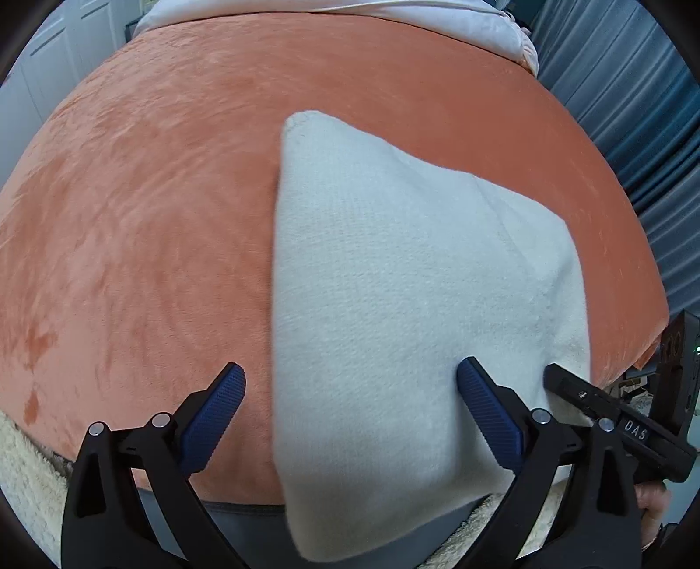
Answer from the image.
Question: Depth estimate for the cream knit garment at [393, 285], please.
Answer: About 121 mm from the camera.

Question: Camera distance of the spot at [408, 503]?
Answer: That's 97 mm.

Question: Can you tell if the spot at [439, 132] is closer to the camera than the spot at [478, 459]? Yes or no?
Answer: no

Question: depth of the spot at [509, 220]
Answer: It's about 178 mm away.

Question: Which one is farther, camera-wise: the spot at [370, 376] or the spot at [288, 56]?
Answer: The spot at [288, 56] sits farther back.

